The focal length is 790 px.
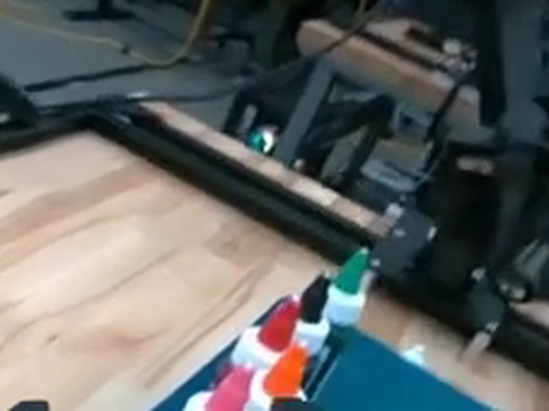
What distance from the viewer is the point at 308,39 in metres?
2.011

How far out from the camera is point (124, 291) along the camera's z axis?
0.539m

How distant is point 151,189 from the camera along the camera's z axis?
71.9 cm

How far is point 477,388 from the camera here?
0.644 m

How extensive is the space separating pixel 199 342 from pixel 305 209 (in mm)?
290

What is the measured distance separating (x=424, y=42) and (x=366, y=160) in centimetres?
81.6

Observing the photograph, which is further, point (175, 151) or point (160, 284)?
point (175, 151)

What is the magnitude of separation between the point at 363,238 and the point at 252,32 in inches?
161.31

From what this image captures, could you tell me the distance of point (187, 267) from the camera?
0.616 m

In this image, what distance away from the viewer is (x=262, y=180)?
31.40 inches

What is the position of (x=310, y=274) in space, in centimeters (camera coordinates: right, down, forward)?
(2.8, 6.0, 69.7)

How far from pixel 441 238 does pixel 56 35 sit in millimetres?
3729

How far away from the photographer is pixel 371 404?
48.3cm

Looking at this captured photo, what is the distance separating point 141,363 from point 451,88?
5.265 ft

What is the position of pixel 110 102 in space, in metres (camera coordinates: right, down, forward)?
(-0.172, -0.107, 0.820)

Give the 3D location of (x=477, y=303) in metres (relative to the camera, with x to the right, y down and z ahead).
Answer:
(0.167, 0.086, 0.717)

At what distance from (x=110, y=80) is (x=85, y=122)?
10.062 feet

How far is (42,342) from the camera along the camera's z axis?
0.446 meters

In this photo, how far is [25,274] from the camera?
503mm
